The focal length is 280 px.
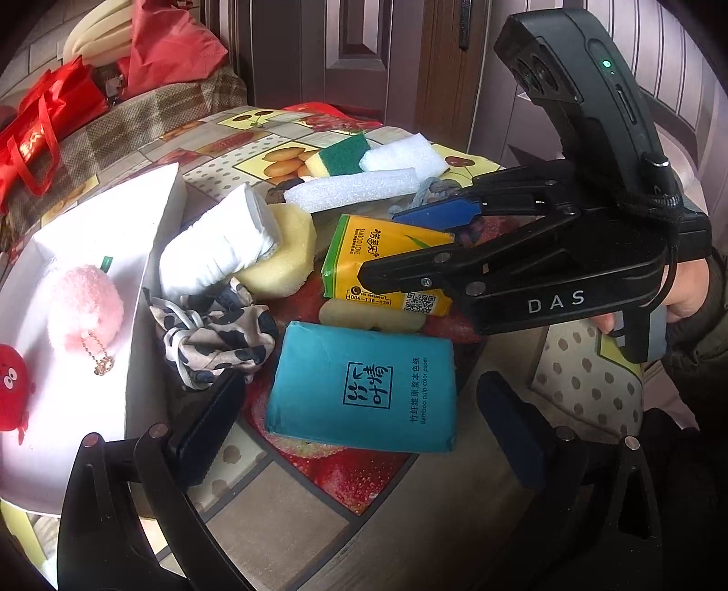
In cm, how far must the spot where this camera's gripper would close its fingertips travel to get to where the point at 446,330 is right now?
5.8

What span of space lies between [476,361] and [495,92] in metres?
0.59

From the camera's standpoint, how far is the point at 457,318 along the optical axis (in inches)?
6.35

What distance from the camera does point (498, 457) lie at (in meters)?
0.11

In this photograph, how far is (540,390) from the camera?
0.422 ft

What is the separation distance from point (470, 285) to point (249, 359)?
0.300 feet

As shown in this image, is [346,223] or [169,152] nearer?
[346,223]

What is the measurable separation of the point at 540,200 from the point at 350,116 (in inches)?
29.45

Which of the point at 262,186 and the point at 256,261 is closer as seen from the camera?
the point at 256,261

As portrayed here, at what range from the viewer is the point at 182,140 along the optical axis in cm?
39.3

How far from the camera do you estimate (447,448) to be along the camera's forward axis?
91mm

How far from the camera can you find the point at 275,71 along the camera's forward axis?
612mm

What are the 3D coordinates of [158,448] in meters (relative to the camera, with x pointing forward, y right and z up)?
(0.056, -0.058, -0.043)

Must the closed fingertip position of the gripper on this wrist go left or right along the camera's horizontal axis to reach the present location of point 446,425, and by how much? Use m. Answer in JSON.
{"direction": "right", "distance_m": 0.033}

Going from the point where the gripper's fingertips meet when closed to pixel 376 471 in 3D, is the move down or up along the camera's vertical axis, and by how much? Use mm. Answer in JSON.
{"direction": "down", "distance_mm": 42}

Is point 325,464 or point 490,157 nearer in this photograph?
point 325,464

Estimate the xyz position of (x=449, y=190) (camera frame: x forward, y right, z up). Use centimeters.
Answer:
(18.6, 6.5, 7.7)

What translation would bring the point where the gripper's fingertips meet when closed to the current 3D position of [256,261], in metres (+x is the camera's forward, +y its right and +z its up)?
(0.008, -0.054, 0.054)

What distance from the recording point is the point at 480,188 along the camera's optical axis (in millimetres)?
152

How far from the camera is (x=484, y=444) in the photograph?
11.3 cm

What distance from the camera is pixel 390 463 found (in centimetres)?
10.9

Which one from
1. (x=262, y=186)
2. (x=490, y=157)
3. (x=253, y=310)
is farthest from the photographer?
(x=490, y=157)

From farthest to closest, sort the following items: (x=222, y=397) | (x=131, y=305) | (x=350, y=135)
(x=350, y=135) → (x=131, y=305) → (x=222, y=397)

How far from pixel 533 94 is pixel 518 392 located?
0.16m

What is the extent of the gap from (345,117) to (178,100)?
1.553 ft

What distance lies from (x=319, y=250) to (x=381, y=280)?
0.238ft

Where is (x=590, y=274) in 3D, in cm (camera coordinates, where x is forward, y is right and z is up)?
(6.6, 7.2, 0.7)
